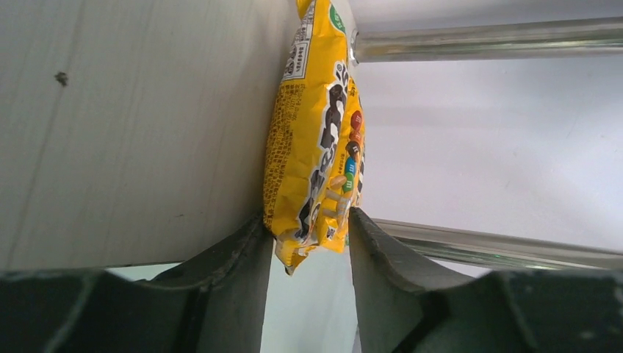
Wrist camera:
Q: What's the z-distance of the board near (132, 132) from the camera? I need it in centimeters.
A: 8.1 centimeters
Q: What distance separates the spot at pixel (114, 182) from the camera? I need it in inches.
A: 3.1 inches
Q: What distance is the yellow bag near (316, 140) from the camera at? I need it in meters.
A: 0.121 meters
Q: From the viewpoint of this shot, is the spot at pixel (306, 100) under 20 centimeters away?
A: yep
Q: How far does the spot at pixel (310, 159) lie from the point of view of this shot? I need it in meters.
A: 0.121 meters
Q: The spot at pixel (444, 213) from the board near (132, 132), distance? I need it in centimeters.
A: 41.8 centimeters
